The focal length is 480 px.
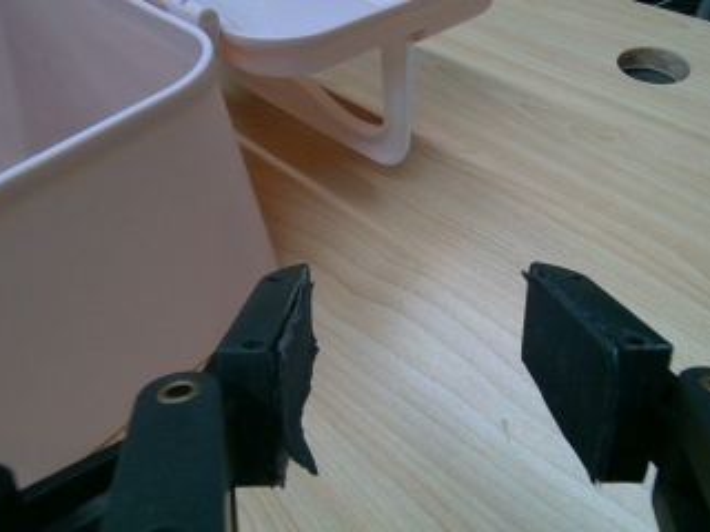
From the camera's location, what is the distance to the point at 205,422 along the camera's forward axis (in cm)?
6.2

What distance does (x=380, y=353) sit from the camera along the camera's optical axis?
22.4 cm

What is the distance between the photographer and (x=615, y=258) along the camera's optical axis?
241 millimetres

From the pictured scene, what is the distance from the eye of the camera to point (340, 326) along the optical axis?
0.770 ft

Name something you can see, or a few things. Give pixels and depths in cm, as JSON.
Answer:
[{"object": "box wall", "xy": [76, 278], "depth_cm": 15.4}]

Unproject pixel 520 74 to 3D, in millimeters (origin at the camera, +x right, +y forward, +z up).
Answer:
(121, 345, 140)

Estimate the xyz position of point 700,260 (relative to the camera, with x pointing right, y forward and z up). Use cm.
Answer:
(17.6, 23.5, 0.3)

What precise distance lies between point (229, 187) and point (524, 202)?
169 millimetres

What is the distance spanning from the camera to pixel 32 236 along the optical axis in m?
0.136

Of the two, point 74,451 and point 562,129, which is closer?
point 74,451

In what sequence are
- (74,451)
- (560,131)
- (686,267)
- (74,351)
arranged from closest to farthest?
(74,351), (74,451), (686,267), (560,131)

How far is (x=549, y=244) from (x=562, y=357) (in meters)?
0.182

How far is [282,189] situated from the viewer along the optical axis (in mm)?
296

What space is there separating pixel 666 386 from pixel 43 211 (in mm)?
150

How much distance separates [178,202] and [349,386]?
10.7 cm

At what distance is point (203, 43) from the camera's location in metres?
0.157

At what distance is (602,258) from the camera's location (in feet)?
0.795

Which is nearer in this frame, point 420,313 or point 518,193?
point 420,313
